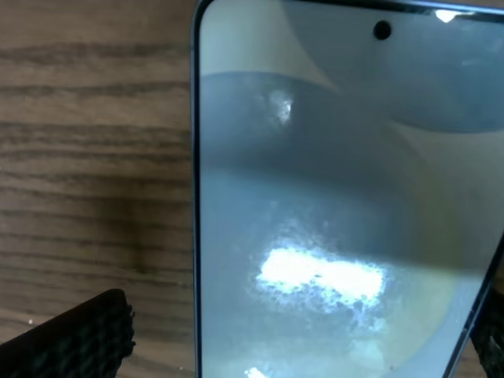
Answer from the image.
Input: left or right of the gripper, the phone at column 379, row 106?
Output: right
